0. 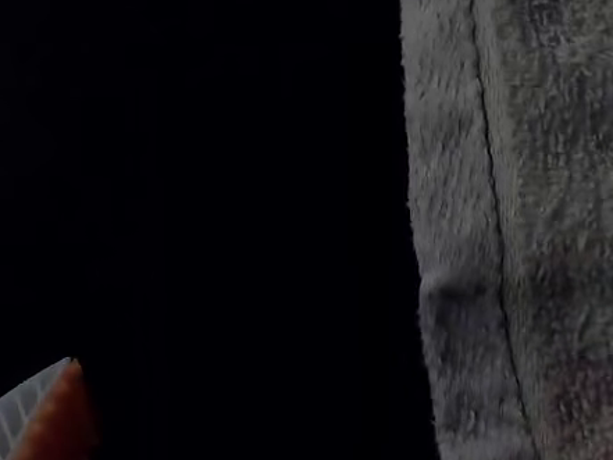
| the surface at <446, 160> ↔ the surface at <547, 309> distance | 3.2 centimeters |
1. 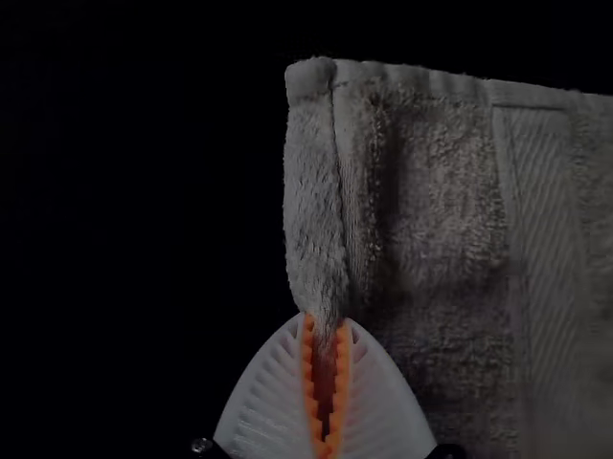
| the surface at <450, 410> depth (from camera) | 13.5 centimeters |
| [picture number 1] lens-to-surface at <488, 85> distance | 15.3 centimeters |
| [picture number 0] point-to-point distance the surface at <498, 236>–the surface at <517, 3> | 4.8 centimeters |
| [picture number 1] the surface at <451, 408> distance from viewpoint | 13.5 centimeters |
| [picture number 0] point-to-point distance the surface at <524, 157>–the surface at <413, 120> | 2.2 centimeters |
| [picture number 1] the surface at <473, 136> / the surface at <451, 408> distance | 7.9 centimeters |
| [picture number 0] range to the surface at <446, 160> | 13.4 centimeters |
